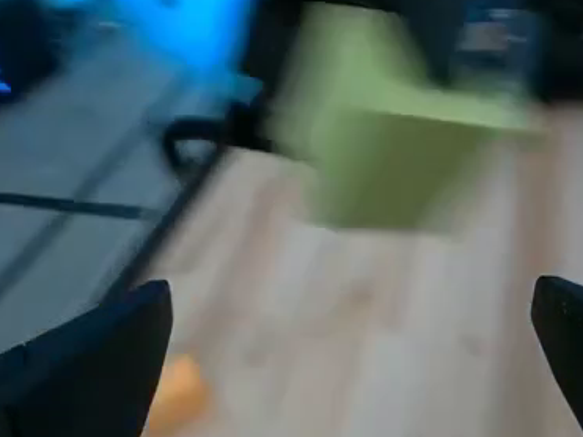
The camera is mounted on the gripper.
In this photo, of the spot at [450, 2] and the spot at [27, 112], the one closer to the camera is the spot at [450, 2].
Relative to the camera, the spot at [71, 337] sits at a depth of 79 mm.
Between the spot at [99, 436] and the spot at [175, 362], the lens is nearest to the spot at [99, 436].
